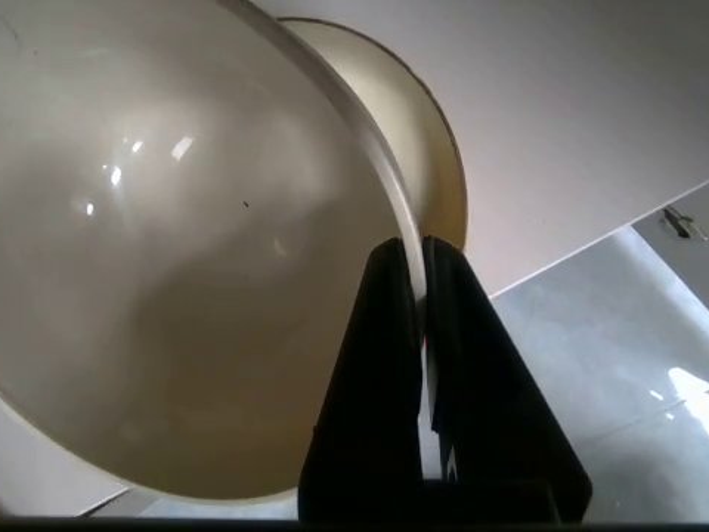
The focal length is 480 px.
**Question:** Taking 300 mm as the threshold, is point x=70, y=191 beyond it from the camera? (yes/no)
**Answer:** No

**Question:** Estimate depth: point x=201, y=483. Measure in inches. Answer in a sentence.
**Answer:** Seen from the camera, point x=201, y=483 lies at a depth of 6.1 in.

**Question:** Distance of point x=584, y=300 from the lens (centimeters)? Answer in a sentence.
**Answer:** Seen from the camera, point x=584, y=300 lies at a depth of 60.0 cm.

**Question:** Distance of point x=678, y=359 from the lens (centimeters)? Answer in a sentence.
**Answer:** The camera is separated from point x=678, y=359 by 57.3 cm.

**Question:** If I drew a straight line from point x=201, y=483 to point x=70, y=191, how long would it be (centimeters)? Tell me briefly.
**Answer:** Straight-line distance, point x=201, y=483 to point x=70, y=191: 11.3 cm.

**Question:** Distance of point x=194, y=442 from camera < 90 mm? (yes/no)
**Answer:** No

